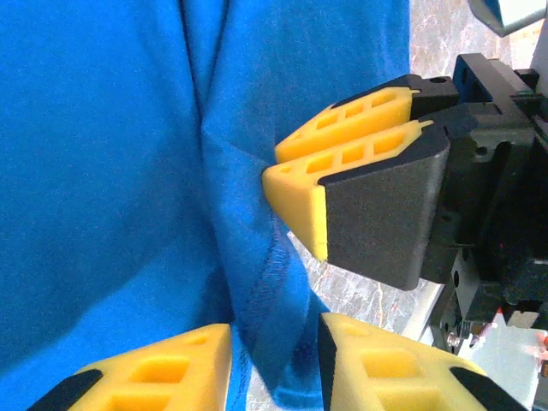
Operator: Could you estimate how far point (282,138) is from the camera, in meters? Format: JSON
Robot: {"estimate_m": 0.157}
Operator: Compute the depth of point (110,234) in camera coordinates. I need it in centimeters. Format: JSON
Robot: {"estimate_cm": 10.9}
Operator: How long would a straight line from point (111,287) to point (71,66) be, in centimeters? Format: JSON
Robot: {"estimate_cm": 6.9}
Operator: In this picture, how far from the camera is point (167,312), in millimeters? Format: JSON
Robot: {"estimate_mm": 124}
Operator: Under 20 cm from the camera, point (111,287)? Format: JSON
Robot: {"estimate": true}
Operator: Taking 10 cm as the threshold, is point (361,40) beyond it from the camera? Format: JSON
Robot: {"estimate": true}
